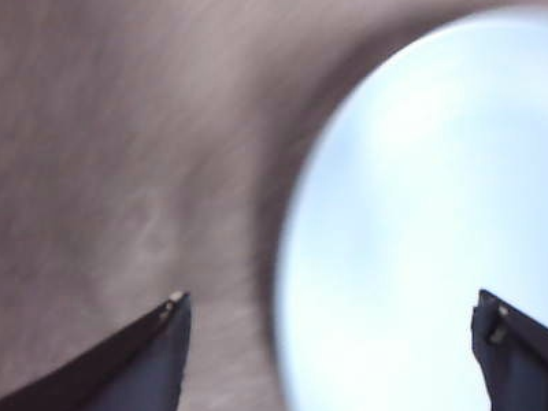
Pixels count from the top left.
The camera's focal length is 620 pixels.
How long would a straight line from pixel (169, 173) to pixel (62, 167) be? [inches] 1.2 inches
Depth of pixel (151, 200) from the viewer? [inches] 8.0 inches
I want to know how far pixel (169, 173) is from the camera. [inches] 8.1 inches
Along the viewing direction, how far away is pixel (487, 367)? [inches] 4.8 inches
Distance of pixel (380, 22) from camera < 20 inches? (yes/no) yes
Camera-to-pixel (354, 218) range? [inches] 8.4 inches
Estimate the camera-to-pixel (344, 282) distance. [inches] 8.2 inches
